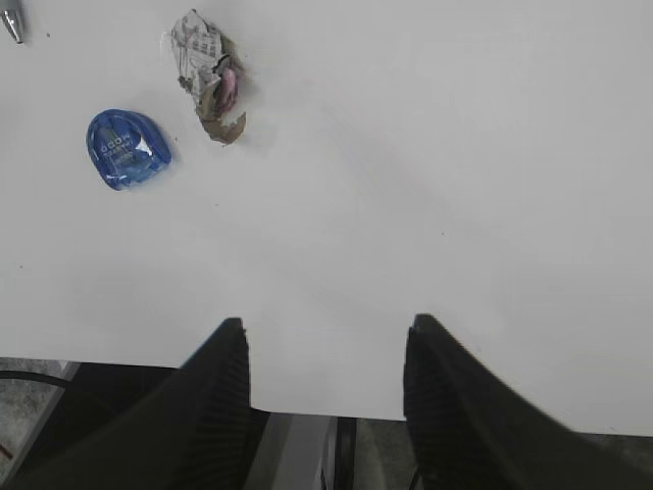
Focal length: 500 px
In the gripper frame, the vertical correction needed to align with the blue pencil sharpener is 3 mm up.
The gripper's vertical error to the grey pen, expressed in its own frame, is 64 mm up.
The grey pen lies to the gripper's left.
